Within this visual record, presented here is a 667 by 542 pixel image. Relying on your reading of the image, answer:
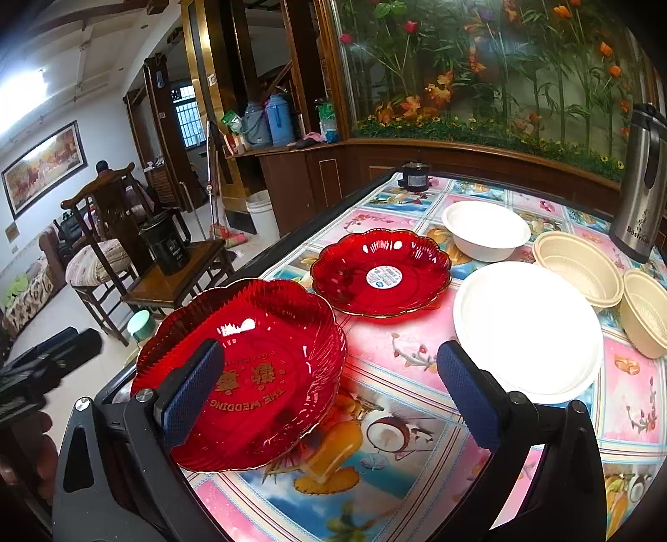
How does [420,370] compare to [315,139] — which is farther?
[315,139]

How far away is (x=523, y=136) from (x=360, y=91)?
90.2 cm

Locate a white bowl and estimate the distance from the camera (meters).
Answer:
[486, 232], 0.334 meters

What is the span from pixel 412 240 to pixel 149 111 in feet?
16.241

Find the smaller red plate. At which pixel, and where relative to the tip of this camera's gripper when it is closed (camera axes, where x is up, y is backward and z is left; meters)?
(382, 273), offset (0.035, -0.184, -0.063)

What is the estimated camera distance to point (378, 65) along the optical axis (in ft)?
3.326

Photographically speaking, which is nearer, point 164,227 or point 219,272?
point 164,227

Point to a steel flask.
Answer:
[642,184]

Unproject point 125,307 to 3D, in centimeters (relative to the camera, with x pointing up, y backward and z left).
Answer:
(-29.1, -160.4, 168.4)

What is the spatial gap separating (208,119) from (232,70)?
1.576 feet

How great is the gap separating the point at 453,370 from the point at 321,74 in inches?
69.27

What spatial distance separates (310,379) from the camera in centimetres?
21.2

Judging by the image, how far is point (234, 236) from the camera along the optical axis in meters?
2.164

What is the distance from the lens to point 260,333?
0.875 feet

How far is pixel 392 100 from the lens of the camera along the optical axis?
110.5 centimetres

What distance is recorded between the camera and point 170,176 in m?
2.993

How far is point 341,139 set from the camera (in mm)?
1335

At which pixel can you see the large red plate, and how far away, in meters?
(267,375), 0.222 meters

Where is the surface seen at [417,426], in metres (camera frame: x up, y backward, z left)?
(-0.118, -0.163, -0.066)

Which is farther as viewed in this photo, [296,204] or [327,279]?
[296,204]

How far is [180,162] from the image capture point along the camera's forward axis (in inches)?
116.22

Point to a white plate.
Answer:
(527,329)
